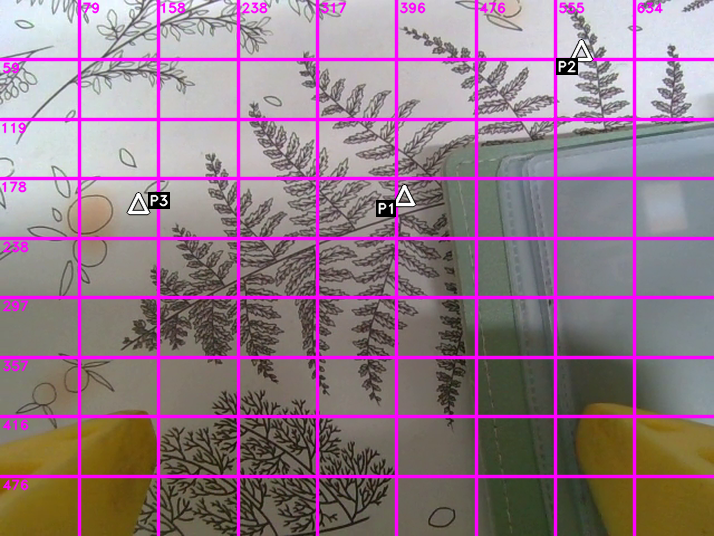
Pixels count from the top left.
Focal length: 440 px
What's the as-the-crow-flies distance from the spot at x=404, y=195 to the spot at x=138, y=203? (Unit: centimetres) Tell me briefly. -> Somewhere around 7.1 cm.
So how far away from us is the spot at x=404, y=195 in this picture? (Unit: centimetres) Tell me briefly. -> Maybe 11.1 cm.
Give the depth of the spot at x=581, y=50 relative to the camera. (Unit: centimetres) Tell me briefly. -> I'd estimate 11.3 cm.
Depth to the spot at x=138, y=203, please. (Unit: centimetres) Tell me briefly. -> It's 11.6 cm away.
